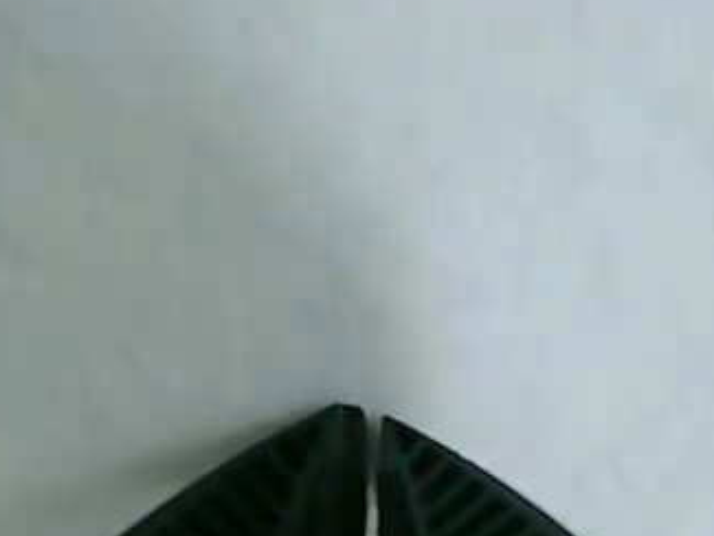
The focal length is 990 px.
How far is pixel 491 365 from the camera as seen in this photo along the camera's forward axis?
0.122 meters

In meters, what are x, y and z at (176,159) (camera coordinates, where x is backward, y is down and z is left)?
(-0.114, -0.012, 0.020)

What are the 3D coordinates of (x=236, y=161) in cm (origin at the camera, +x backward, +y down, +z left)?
(-11.5, -1.2, 1.4)

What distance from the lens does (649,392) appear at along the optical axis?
126 millimetres

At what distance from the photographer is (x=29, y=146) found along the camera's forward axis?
0.112 meters

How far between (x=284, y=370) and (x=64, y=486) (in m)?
0.029

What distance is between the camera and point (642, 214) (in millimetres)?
121

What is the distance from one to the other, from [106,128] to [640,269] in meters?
0.066

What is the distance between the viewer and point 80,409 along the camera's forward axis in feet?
0.386

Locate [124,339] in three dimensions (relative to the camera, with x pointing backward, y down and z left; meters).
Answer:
(-0.116, 0.008, 0.027)

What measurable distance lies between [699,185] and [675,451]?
0.035m

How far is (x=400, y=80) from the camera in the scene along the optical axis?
0.115 meters

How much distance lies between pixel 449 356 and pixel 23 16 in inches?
2.42

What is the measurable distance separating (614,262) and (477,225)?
0.018 m

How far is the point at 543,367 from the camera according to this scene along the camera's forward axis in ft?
0.405

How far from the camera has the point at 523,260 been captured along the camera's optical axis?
121 millimetres

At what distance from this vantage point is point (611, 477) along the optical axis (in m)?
0.127

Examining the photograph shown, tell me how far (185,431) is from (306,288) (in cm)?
2.2
